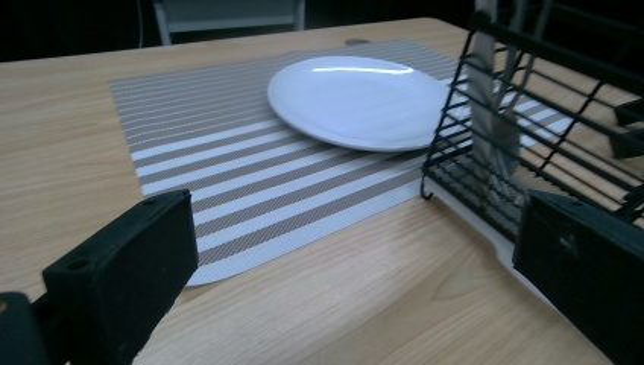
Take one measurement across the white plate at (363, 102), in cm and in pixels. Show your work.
Physical span ~ 17.9 cm
Edges: (268, 84), (438, 118)
Apparent span = sqrt((438 - 268)**2 + (118 - 84)**2) = 173 px
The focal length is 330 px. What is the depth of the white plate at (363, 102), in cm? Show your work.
Depth = focal length * physical span / apparent span = 330 * 17.9 / 173 = 34.1 cm
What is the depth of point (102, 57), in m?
0.408
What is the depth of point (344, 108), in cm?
34.3
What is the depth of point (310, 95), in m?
0.359
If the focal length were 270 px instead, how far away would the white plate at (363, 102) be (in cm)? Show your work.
Depth = focal length * physical span / apparent span = 270 * 17.9 / 173 = 27.9 cm
